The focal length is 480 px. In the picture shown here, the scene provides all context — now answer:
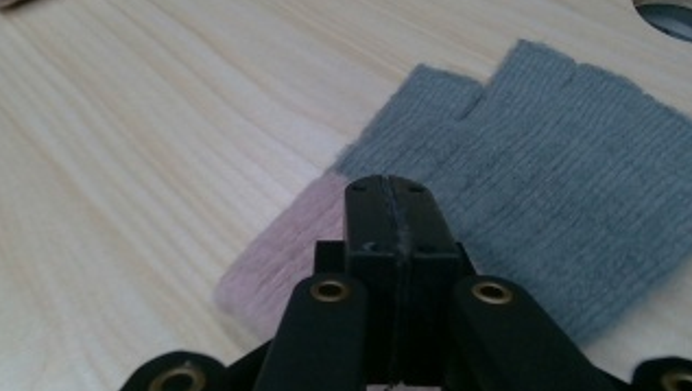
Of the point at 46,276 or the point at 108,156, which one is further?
the point at 108,156

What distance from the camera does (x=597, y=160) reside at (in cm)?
15.5

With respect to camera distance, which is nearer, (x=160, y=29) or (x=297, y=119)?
(x=297, y=119)

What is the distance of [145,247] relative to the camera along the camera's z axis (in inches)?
6.24

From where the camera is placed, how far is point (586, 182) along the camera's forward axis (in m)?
0.15

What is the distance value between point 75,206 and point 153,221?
3.2cm

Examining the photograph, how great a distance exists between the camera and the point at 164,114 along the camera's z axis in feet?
0.61

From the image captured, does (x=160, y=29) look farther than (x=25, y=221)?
Yes

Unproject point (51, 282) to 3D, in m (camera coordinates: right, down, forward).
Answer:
(-0.097, 0.029, 0.154)

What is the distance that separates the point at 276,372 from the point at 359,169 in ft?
0.36

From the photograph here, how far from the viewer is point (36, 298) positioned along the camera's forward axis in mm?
152

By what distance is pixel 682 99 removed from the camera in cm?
17.2

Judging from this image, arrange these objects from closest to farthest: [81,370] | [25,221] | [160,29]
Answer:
[81,370] → [25,221] → [160,29]

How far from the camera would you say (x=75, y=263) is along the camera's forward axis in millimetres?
157

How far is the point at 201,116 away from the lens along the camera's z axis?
0.18 m

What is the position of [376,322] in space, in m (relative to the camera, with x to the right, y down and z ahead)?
(0.005, 0.020, 0.078)

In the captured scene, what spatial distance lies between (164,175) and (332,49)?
8.5 cm

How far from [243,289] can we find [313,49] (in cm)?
10.7

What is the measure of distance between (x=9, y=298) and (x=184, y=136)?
0.08 m

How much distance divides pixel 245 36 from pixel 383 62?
0.06 meters

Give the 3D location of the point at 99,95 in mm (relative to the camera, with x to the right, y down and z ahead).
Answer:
(-103, -42, 194)

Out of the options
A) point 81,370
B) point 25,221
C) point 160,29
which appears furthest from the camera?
point 160,29

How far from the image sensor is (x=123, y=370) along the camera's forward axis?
0.14 m
